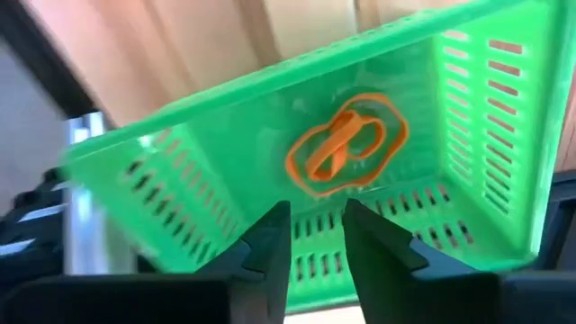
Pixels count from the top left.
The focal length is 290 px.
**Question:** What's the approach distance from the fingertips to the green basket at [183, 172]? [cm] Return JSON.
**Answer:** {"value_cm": 3.7}

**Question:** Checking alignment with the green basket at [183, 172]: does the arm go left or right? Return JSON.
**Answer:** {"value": "left"}

